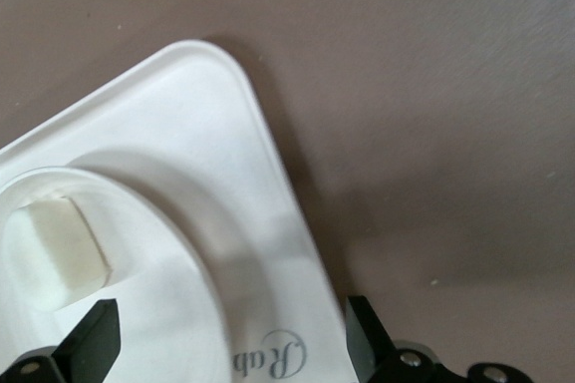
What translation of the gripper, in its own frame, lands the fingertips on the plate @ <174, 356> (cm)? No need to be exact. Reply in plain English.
Reaching the plate @ <174, 356> means the fingers travel 4 cm to the left, 7 cm down and 6 cm forward.
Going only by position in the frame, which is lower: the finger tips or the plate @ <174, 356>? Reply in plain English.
The plate @ <174, 356> is lower in the frame.
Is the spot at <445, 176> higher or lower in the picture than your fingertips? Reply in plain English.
In the picture, the spot at <445, 176> appears higher than the fingertips.
